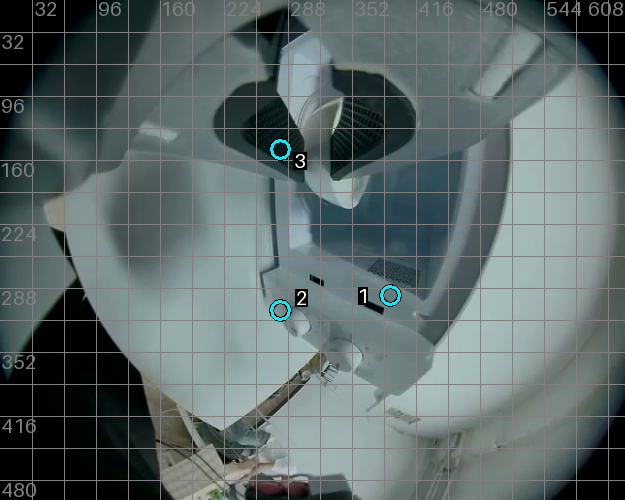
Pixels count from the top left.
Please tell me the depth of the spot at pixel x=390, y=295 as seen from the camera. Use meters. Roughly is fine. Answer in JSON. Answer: {"value_m": 0.13}
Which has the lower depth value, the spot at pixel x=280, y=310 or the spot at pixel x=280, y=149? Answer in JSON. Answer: {"value": "spot at pixel x=280, y=149"}
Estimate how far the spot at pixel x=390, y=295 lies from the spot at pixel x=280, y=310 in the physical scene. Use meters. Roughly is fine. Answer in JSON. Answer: {"value_m": 0.16}
